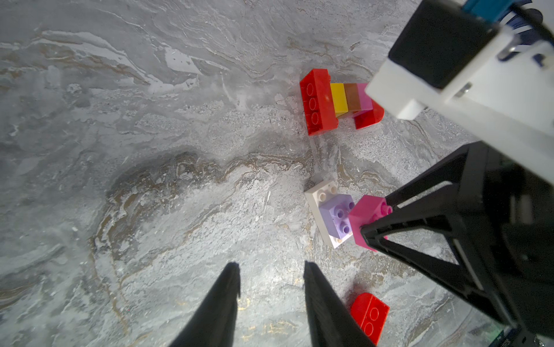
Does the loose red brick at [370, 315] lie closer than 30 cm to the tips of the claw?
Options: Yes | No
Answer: Yes
